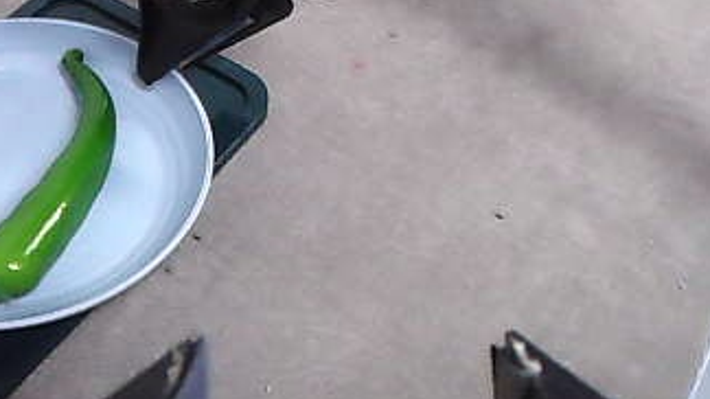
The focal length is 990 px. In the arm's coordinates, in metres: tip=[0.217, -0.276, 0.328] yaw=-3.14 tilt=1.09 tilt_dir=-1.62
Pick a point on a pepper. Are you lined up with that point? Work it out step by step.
Pepper: pixel (47, 202)
Spot straight below the gripper: below the image
Gap right in the image ~ -0.129 m
Gap up in the image ~ 0.249 m
Image right, in the arm's axes = (cos(yaw), sin(yaw)) = (cos(-3.14), sin(-3.14)) = (-1.000, -0.002)
Image up, in the arm's axes = (-sin(yaw), cos(yaw)) = (0.002, -1.000)
Move = gap right * image right + gap up * image up = -0.129 * (-1.000, -0.002) + 0.249 * (0.002, -1.000) = (0.129, -0.249) m
Goal = tip + move = (0.217, -0.276) + (0.129, -0.249) = (0.346, -0.525) m
Distance to move = sqrt(0.129**2 + (-0.249)**2) = 0.280 m
Lined up (within 0.02 m)? 0.280 >= 0.02, so no
